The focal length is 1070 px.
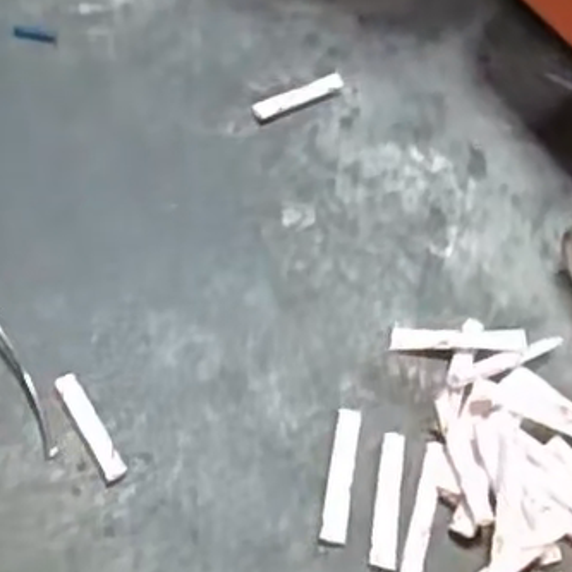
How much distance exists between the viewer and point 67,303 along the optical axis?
24.9 cm

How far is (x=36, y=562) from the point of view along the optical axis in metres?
0.224

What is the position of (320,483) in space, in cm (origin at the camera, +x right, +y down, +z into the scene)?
(0.7, 4.3, 23.7)

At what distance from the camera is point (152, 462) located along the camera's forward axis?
235 mm

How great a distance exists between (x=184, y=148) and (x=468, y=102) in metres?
0.078

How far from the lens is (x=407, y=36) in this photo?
29.8 cm

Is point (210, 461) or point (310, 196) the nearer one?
point (210, 461)

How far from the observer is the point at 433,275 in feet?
0.863

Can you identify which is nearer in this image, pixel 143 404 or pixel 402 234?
pixel 143 404

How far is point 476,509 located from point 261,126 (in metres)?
0.110

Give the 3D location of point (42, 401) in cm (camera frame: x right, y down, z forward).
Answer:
(-5.4, 2.5, 23.9)

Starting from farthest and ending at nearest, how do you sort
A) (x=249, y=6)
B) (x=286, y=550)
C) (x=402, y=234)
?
(x=249, y=6) → (x=402, y=234) → (x=286, y=550)

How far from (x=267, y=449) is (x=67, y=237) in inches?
2.72

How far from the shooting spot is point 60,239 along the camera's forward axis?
25.5 centimetres

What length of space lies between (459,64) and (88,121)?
102 mm

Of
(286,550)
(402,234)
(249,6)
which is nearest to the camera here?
(286,550)

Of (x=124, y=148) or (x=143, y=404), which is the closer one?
(x=143, y=404)

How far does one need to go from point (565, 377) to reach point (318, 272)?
0.063 m

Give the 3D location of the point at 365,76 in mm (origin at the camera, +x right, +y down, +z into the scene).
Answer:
(22, -57, 289)

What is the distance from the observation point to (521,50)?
29.4 cm

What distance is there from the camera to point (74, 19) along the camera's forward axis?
28.7 centimetres

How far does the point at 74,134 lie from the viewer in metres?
0.270
